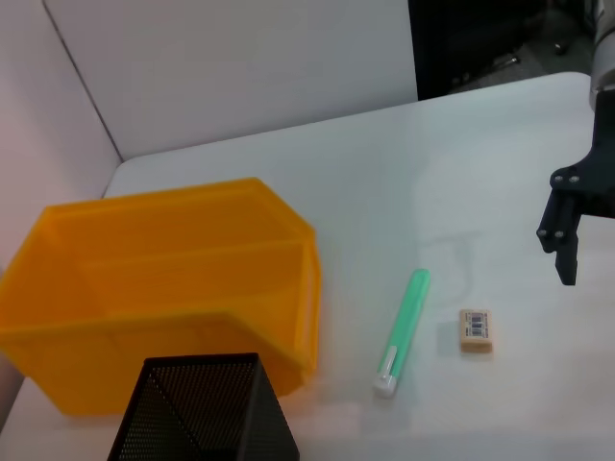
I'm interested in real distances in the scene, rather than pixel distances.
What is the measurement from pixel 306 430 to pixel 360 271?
0.161 m

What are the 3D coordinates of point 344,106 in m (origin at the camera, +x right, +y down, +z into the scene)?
(0.056, -0.165, 0.757)

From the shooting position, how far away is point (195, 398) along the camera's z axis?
1.215ft

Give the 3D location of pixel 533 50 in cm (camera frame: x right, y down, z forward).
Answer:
(78.0, -61.5, 198.3)

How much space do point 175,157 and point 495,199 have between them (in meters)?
0.407

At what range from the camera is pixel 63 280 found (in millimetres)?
491

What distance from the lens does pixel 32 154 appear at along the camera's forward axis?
60.6cm

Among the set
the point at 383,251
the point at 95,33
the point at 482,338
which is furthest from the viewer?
the point at 95,33

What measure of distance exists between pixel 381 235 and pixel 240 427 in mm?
243

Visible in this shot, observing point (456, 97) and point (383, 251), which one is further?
point (456, 97)

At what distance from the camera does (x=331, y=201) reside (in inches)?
24.39

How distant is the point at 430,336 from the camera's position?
45.7cm

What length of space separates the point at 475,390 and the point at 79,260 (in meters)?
0.339

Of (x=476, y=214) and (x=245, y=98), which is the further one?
(x=245, y=98)

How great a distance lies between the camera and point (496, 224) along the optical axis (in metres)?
0.539

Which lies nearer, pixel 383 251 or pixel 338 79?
pixel 383 251

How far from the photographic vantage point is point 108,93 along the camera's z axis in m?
0.730

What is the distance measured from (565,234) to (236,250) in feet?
0.867

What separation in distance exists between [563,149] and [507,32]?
99.8 centimetres

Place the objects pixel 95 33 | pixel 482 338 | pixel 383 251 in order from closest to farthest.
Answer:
pixel 482 338, pixel 383 251, pixel 95 33

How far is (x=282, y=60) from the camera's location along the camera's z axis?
713 mm

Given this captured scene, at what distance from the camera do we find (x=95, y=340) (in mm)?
387

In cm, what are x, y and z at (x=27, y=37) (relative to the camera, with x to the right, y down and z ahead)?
(-28.8, -20.6, 62.2)
